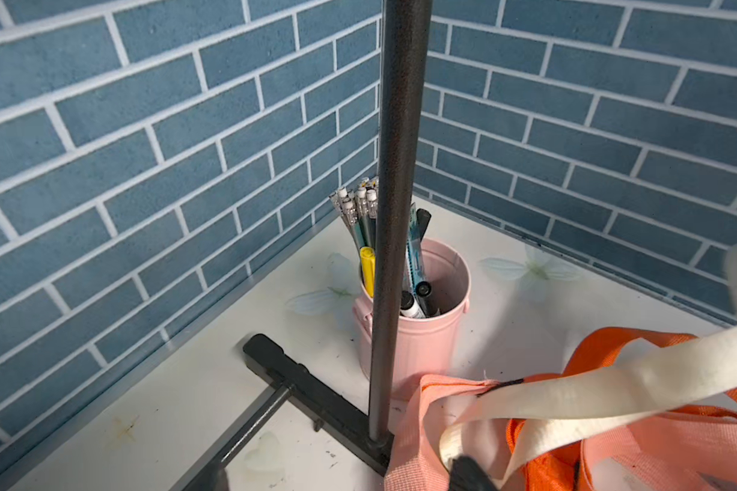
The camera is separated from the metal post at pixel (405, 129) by 6.4 in.
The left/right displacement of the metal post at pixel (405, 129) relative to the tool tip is 1.0 in to the right.
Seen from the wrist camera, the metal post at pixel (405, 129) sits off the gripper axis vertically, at 2.0 in up.
